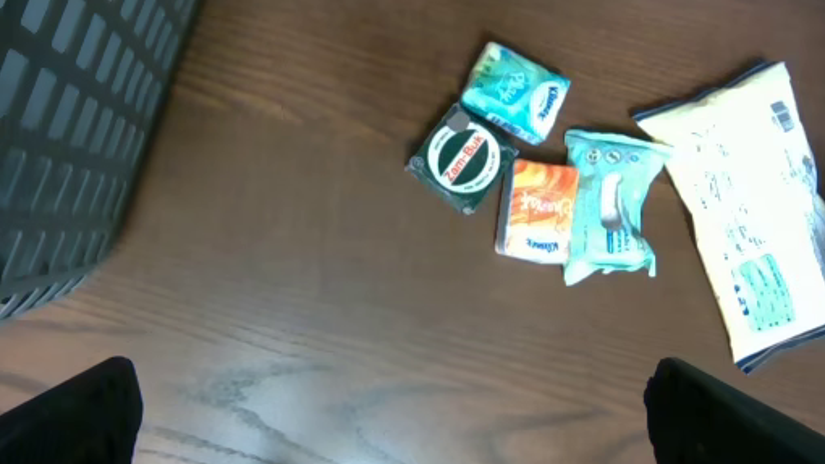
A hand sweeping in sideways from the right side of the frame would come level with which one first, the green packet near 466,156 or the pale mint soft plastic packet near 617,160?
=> The pale mint soft plastic packet
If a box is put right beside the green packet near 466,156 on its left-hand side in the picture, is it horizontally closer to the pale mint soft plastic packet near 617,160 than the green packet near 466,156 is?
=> No
